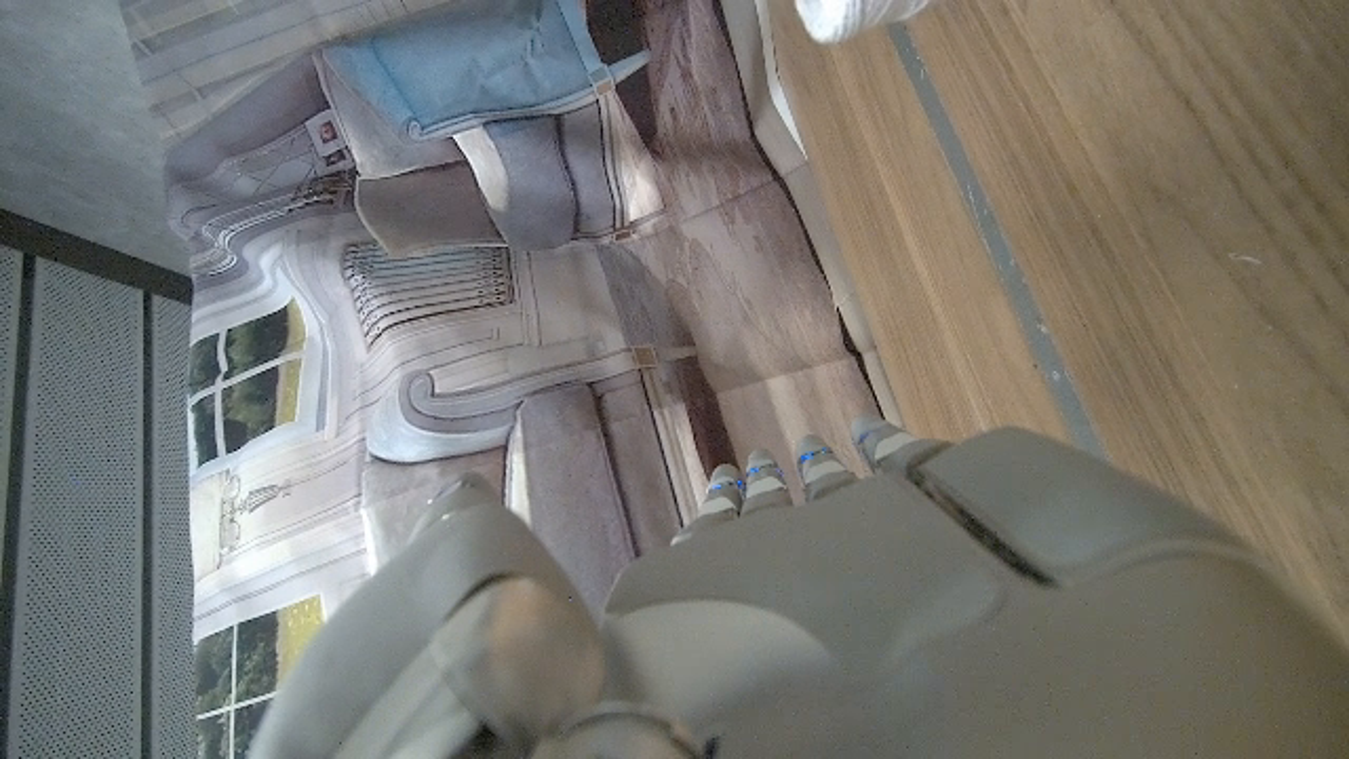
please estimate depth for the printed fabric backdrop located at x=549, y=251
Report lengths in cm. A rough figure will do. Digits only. 58
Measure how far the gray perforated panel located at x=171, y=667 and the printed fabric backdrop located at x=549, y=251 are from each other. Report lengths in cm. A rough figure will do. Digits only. 129
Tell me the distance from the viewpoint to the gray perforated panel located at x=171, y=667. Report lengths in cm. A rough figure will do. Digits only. 104
